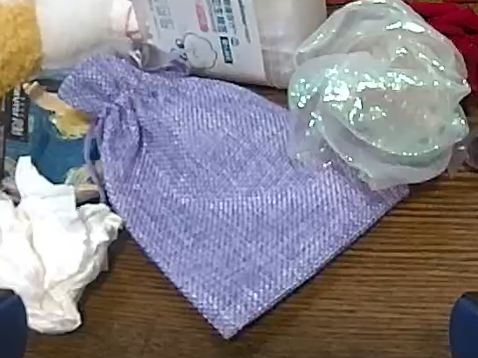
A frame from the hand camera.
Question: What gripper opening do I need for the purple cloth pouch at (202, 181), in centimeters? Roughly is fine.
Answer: 8 cm

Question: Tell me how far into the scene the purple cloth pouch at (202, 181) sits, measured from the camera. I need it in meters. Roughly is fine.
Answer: 0.25 m

